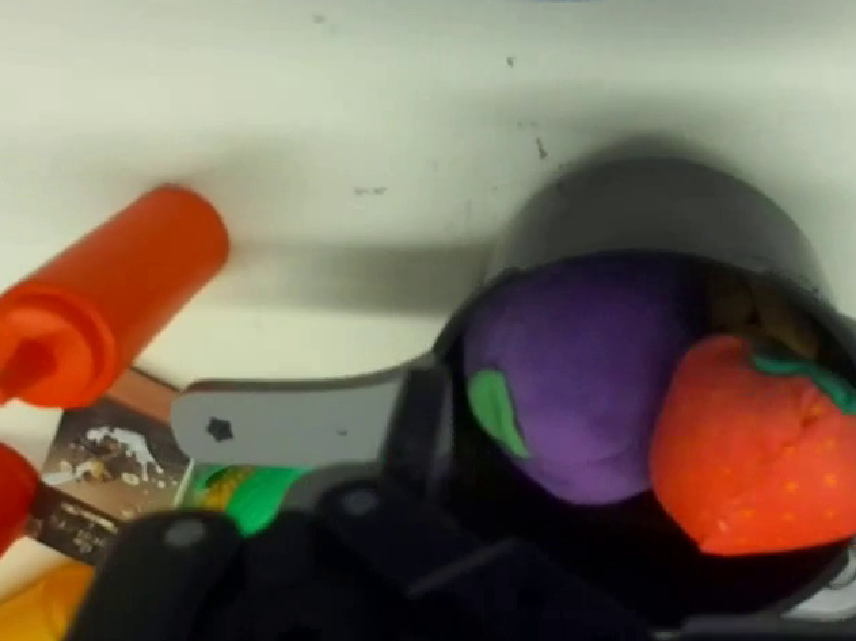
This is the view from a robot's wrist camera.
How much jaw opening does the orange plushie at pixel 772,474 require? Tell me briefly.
I'd put it at 51 mm.
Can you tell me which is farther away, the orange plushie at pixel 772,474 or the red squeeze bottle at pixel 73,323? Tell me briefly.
The red squeeze bottle is the more distant one.
